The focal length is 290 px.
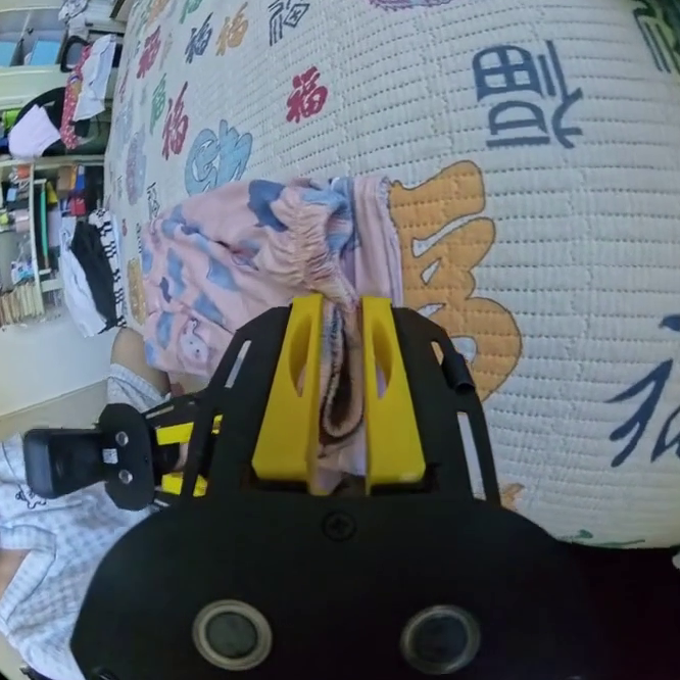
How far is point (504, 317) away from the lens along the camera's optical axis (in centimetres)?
13.5

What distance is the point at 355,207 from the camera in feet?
0.523

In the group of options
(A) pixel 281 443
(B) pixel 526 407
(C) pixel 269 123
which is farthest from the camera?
(C) pixel 269 123

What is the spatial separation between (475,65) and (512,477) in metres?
0.246

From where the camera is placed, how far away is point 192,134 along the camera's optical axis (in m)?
0.259

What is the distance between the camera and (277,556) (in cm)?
4.4

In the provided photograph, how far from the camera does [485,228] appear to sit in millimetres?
127

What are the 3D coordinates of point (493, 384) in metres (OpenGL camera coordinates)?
(0.087, -0.027, -0.150)

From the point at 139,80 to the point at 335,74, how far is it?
61.1 centimetres

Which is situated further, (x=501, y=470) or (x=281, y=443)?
(x=501, y=470)

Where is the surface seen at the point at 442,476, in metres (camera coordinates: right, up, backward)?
(0.024, -0.032, -0.061)

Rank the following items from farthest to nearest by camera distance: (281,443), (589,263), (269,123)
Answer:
(269,123) > (589,263) > (281,443)

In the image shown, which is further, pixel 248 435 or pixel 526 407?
pixel 526 407

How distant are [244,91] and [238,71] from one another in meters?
0.031

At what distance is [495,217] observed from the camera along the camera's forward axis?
0.122 metres

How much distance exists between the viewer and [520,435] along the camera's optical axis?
0.149 m

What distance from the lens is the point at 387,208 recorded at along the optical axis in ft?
0.501

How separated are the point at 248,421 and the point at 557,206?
0.512 ft

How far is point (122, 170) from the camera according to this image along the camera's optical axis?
489mm

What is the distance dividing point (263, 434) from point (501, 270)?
13.1cm

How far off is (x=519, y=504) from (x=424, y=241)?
0.626 feet

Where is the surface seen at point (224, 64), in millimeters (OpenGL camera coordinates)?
(-125, 282, -196)

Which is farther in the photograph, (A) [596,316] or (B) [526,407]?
(B) [526,407]
